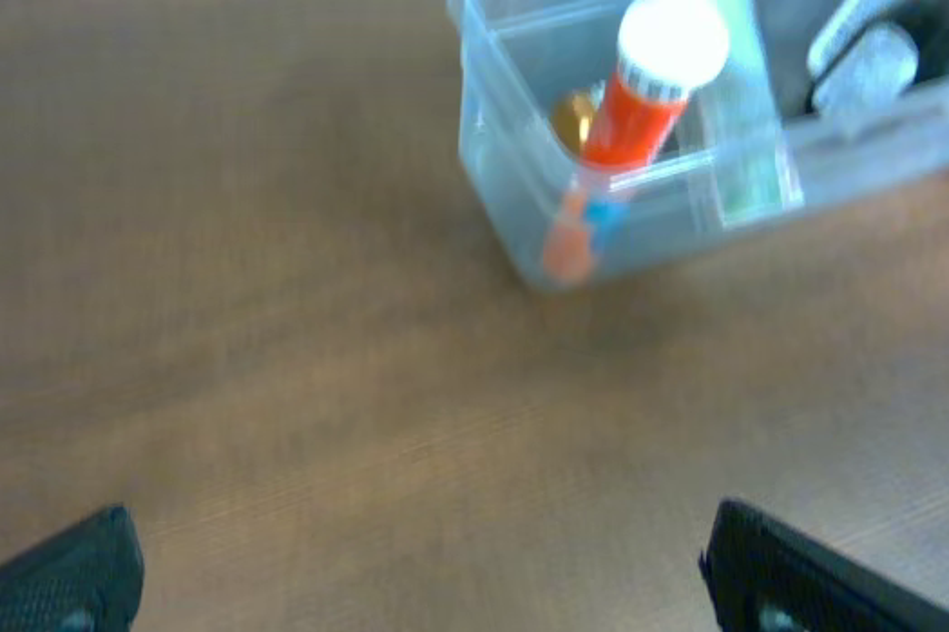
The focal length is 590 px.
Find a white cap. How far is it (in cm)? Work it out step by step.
Location: (674, 35)
Edges: (618, 50), (728, 50)
Apparent size = 728 - 618 = 110 px
Physical size ≈ 3.4 cm
Distance = focal length · physical size / apparent size = 590 · 3.4 / 110 = 18.2 cm
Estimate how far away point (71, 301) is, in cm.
29.2
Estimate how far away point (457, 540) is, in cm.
25.0
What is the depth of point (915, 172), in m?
0.342
